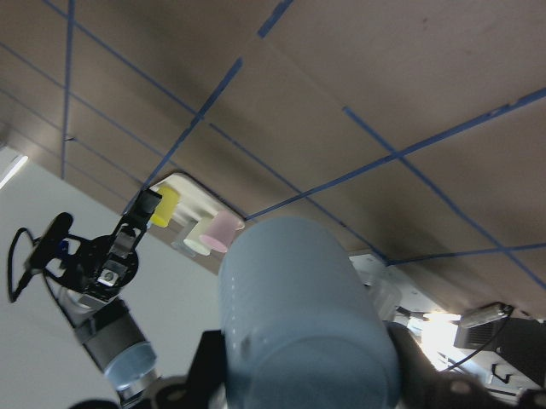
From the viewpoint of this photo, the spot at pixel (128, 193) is 121 cm away.
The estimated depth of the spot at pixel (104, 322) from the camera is 58 cm.
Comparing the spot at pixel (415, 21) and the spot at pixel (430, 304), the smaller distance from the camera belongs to the spot at pixel (415, 21).
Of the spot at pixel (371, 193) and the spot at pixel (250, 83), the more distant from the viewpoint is the spot at pixel (371, 193).
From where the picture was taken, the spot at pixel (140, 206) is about 47 cm away.
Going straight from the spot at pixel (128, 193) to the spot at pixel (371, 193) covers 84 cm.
